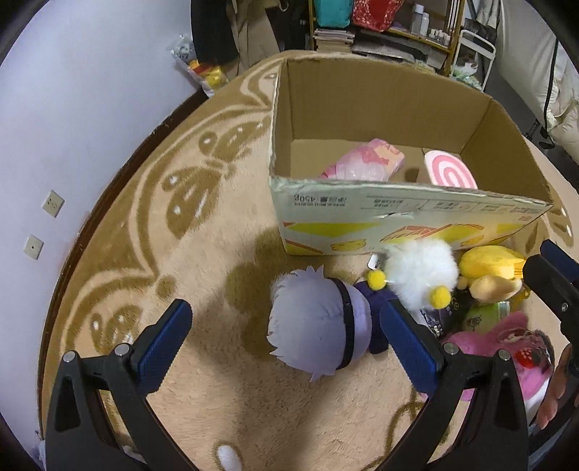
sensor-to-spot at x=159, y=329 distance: 0.075 m
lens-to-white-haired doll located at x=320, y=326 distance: 0.127 m
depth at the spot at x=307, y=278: 0.159 m
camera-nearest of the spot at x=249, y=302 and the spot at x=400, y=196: the spot at x=400, y=196
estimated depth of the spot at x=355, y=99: 0.185 m
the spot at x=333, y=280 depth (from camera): 0.154 m
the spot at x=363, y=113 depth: 0.201 m
